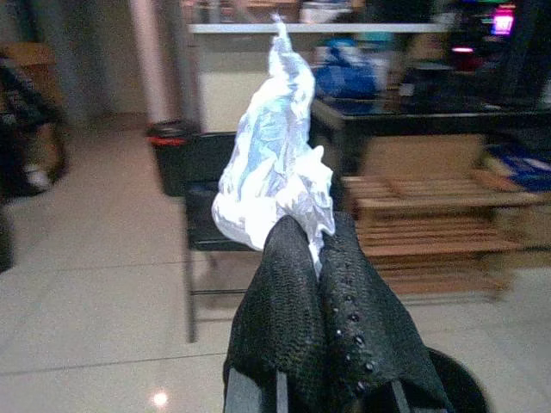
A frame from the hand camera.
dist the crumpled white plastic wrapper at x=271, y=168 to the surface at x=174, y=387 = 1.081 m
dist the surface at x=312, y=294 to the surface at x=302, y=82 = 0.097 m
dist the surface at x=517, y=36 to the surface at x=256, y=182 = 1.391 m
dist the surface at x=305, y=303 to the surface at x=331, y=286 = 0.007 m
